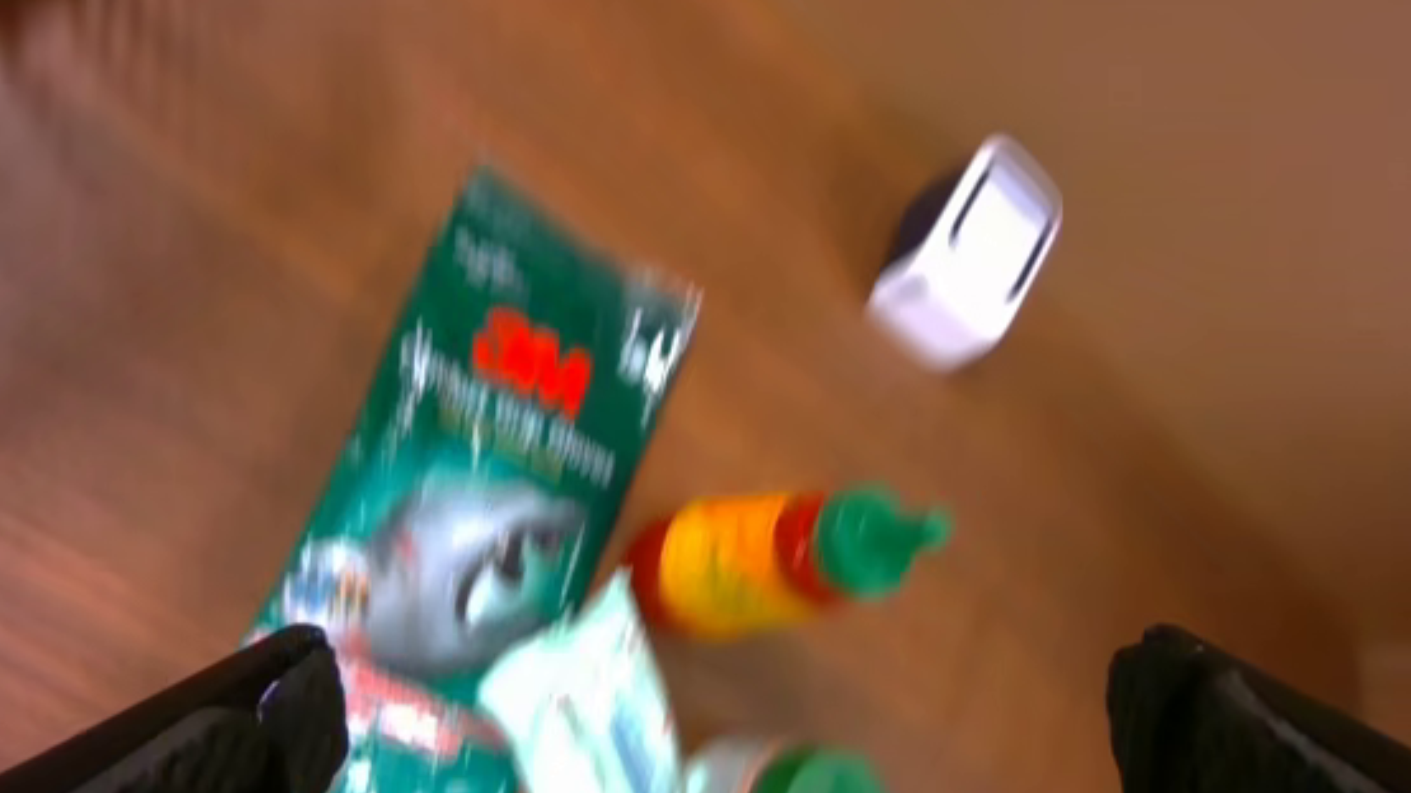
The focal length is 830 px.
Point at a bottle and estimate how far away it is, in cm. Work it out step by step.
Location: (746, 565)
Edges: (784, 495), (794, 622)
Size in pixels = sqrt((794 - 784)^2 + (622 - 495)^2) = 127 px
Real size ≈ 5.2 cm
Distance = focal length * real size / size in pixels = 830 * 5.2 / 127 = 34.0 cm
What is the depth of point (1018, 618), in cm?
56.6
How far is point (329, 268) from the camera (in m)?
0.369
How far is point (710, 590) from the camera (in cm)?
35.0
